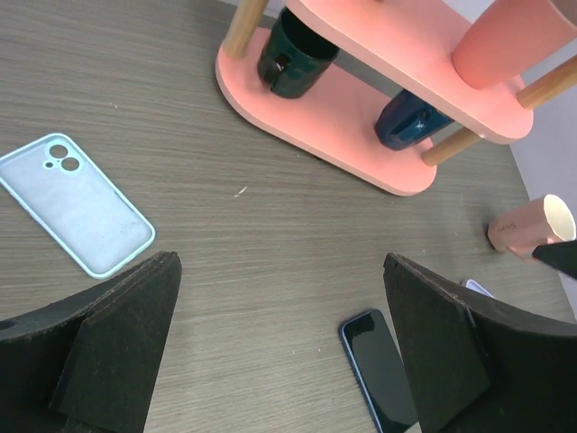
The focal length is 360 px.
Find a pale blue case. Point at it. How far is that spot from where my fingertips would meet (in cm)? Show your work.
Where the fingertips would meet: at (281, 261), depth ≈ 14.9 cm
Pale blue case: at (77, 203), depth ≈ 35.1 cm
Forward = object depth − fingertip depth = 35.1 − 14.9 = 20.2 cm
Right of the fingertips ≈ -20.9 cm
Down from the fingertips ≈ -3.3 cm
Distance = √(forward² + right² + down²) = √(20.2² + (-20.9)² + (-3.3)²) = 29.3 cm
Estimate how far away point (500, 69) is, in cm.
38.4
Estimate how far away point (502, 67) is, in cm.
38.0
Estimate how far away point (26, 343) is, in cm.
6.2
